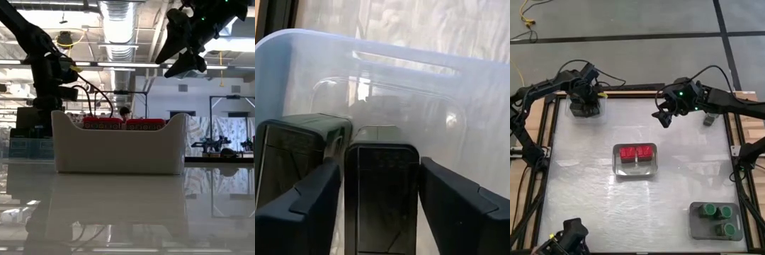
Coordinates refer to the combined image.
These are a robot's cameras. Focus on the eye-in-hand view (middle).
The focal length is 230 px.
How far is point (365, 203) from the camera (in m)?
0.10
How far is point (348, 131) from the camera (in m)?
0.16
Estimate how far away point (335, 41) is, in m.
0.17
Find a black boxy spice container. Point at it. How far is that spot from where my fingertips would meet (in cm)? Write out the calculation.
Where the fingertips would meet: pixel (377, 170), depth ~ 11.0 cm
Black boxy spice container: pixel (380, 191), depth ~ 9.4 cm
Ahead = object depth - fingertip depth = 9.4 - 11.0 = -1.6 cm
Right of the fingertips ~ 0.0 cm
Down from the fingertips ~ 0.6 cm
Straight-line distance = sqrt(ahead**2 + right**2 + down**2) = sqrt((-1.6)**2 + 0.0**2 + 0.6**2) = 1.7 cm
